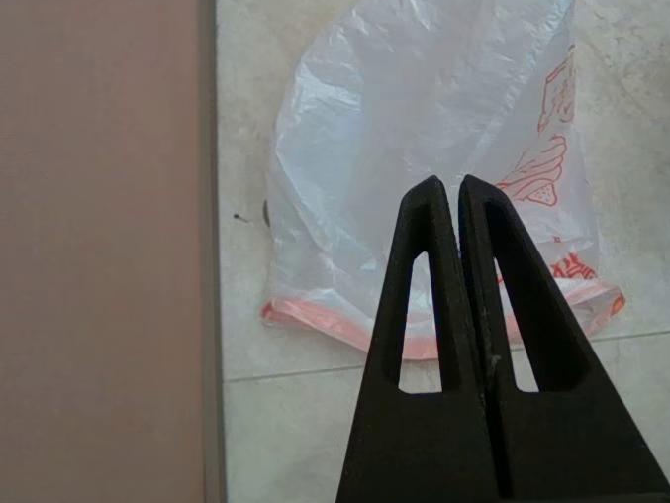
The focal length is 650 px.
Where along the depth axis is the new bag near 436,89, counting from the camera? Give it in inches. 21.0 inches
Is the spot at 508,52 set back farther from the camera than the spot at 222,65? Return a boolean. False
Which is farther out, the spot at 325,461 or the spot at 136,277? The spot at 325,461
Could you tell me how far apart the new bag near 436,89 and the spot at 325,461 really are? Give it in inches. 14.9 inches
I'd like the distance from the camera to the spot at 315,88. Give it in inches. 24.2 inches
